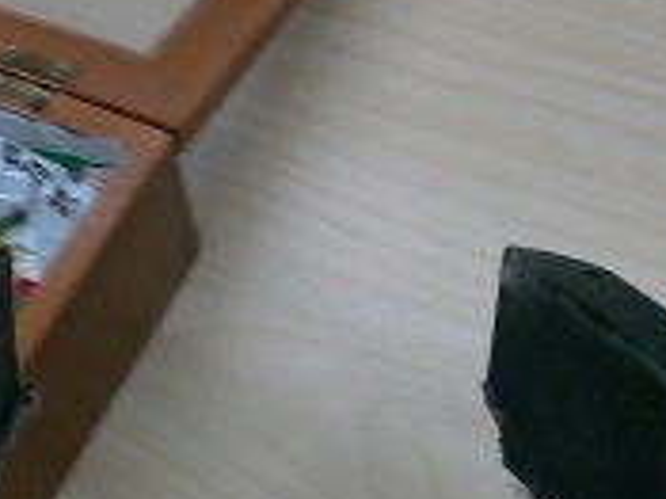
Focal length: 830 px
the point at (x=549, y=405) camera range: 0.09 m.
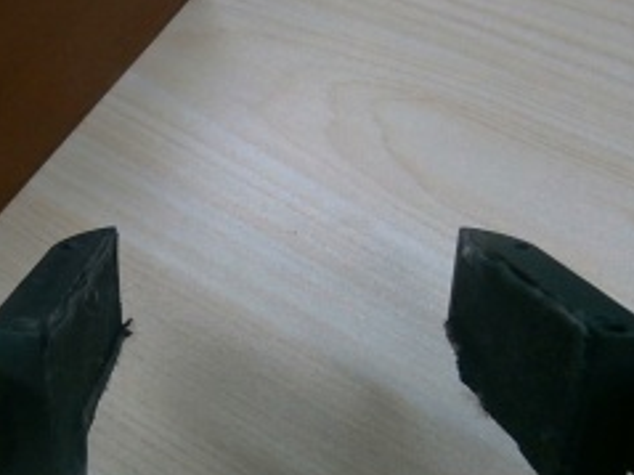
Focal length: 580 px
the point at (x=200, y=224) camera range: 0.14 m.
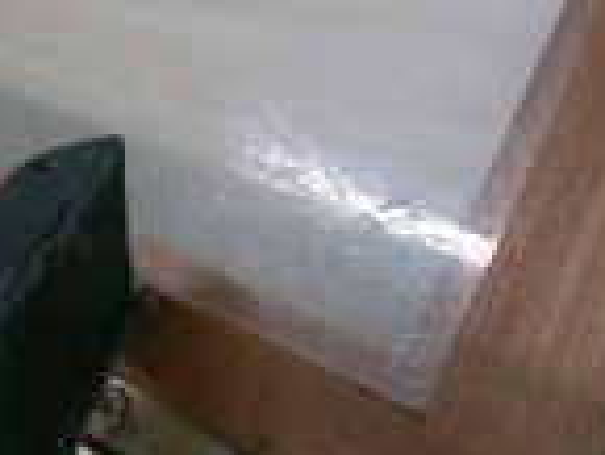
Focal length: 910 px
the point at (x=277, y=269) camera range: 0.15 m.
